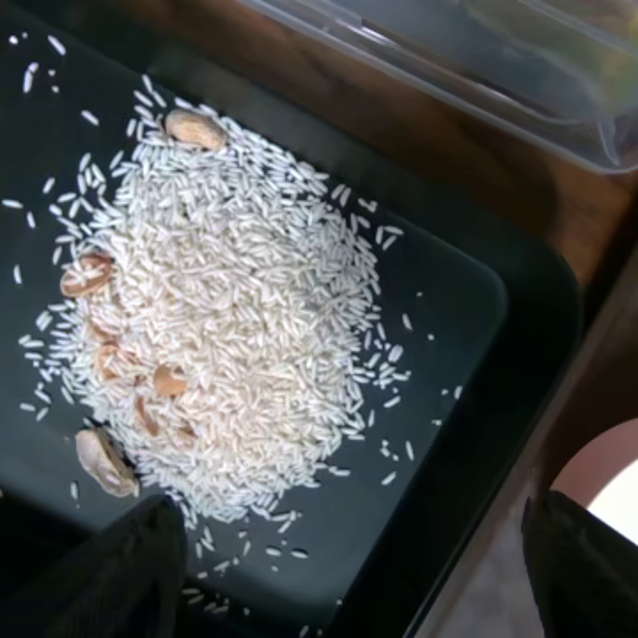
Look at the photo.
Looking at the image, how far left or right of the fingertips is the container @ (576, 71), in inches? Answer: 2.9 inches to the right, approximately.
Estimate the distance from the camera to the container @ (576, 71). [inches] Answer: It's 7.2 inches away.
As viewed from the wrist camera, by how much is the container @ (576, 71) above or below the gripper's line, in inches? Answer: Jog 2.5 inches up.
